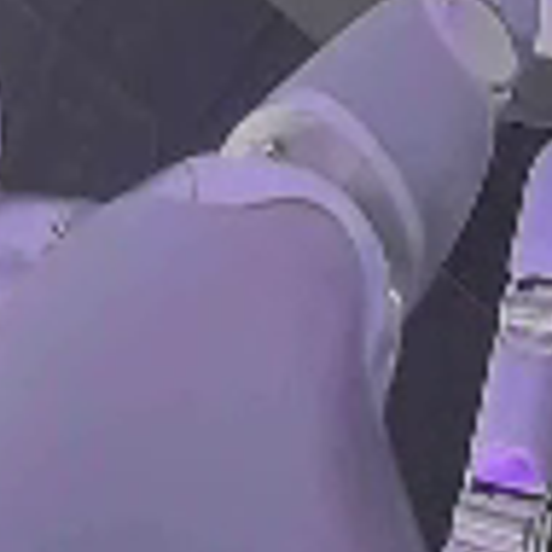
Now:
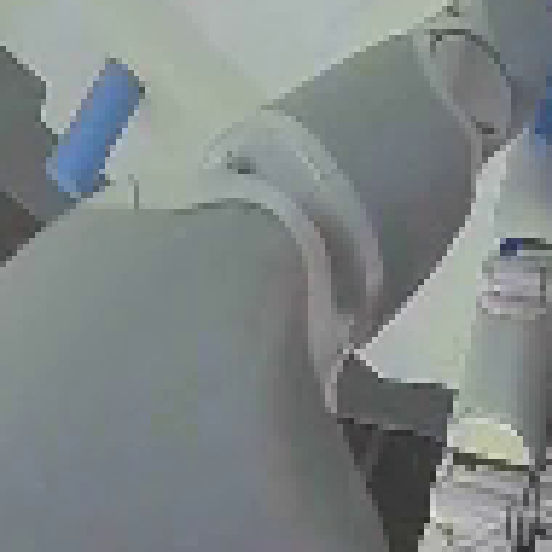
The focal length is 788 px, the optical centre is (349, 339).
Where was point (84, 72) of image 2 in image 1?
out of view
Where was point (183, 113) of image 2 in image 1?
out of view
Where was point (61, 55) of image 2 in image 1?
out of view
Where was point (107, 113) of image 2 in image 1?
out of view
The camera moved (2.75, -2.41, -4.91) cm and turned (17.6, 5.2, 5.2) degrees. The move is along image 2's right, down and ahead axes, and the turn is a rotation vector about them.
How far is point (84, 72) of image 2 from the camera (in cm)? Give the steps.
Match in image 1: out of view, so can't triangulate
Depth ≈ 29.1 cm
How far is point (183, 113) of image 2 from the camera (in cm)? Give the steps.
Match in image 1: out of view, so can't triangulate
Depth ≈ 26.3 cm
